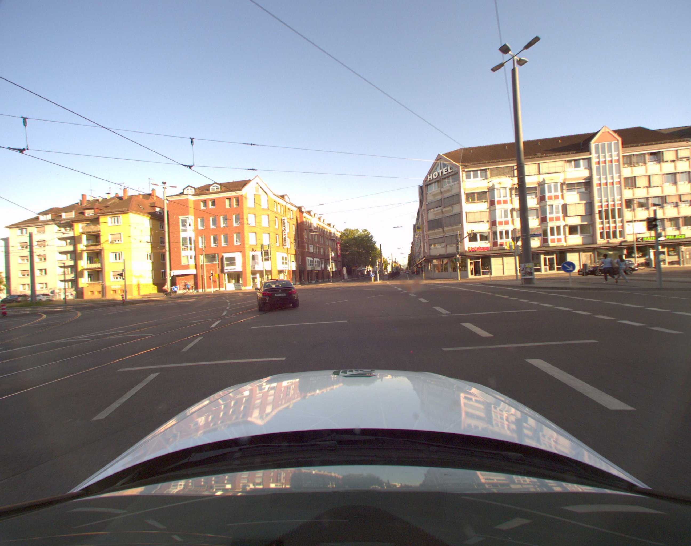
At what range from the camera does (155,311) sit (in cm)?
1535

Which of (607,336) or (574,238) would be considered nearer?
(607,336)

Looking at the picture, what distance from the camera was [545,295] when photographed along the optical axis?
1157 cm

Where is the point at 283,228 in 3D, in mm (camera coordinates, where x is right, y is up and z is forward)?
(-13034, 8307, 50238)

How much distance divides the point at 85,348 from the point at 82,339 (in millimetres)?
2037

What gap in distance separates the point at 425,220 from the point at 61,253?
2808 inches

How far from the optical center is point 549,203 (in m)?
36.4

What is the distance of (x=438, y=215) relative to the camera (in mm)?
41739

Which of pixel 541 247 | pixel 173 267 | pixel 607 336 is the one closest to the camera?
pixel 607 336

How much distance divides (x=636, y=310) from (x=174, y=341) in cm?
1313

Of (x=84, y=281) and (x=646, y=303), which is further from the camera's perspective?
(x=84, y=281)

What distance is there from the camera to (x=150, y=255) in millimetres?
49649

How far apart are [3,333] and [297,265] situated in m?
46.4

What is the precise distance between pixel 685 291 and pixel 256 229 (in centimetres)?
4690

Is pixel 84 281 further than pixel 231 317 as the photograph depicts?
Yes

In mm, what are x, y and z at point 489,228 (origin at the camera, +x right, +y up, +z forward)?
(20369, 6244, 37939)

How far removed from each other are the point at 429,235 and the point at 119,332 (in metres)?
41.0

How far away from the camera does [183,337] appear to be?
7551 mm

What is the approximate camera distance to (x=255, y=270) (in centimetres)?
4479

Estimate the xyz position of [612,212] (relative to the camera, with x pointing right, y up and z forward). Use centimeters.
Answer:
(3563, 794, 3517)

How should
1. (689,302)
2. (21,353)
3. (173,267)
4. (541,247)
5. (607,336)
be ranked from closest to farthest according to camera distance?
(607,336)
(21,353)
(689,302)
(541,247)
(173,267)

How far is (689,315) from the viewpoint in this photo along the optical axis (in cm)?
665

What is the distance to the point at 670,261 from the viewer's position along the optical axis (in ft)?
114
